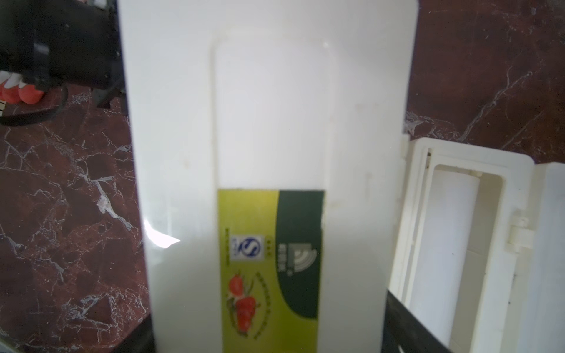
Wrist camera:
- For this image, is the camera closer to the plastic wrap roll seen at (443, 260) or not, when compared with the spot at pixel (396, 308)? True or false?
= false
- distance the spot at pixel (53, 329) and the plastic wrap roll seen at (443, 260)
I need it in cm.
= 51.5
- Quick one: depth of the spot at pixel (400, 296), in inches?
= 6.6
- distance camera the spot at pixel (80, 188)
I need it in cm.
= 29.6
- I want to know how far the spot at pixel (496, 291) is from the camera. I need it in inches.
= 6.3
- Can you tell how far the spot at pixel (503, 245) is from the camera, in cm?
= 16.0
